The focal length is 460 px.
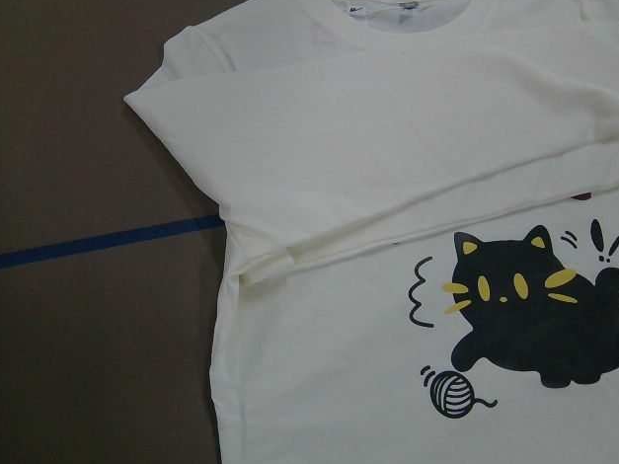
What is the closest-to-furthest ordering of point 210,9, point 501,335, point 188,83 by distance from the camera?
point 501,335, point 188,83, point 210,9

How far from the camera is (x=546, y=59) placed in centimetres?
43.3

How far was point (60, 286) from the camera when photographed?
12.25 inches

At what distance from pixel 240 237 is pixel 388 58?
0.21 meters

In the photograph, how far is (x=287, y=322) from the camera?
0.32 metres

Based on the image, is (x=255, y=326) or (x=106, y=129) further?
(x=106, y=129)

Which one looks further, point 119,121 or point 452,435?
point 119,121

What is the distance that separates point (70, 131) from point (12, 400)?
0.19 m

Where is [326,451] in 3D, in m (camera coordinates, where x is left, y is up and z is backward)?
(-0.011, -0.143, -0.299)

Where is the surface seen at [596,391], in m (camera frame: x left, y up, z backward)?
(-0.211, -0.117, -0.335)

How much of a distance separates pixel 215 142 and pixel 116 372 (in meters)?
0.18

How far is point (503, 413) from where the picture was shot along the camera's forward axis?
0.32m

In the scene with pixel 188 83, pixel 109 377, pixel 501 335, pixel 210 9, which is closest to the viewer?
pixel 109 377

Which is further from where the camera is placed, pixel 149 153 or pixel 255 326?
pixel 149 153

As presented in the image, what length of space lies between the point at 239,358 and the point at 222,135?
0.561ft

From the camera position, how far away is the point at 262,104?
0.38 m

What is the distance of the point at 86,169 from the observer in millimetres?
340

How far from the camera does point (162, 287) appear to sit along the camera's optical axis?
32.0cm

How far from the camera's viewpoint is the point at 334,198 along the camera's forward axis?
35.6 cm

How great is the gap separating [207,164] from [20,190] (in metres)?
0.13

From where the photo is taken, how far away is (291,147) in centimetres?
36.7

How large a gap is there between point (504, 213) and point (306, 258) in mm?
167

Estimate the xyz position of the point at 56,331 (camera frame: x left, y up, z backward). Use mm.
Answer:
(166, -65, -302)
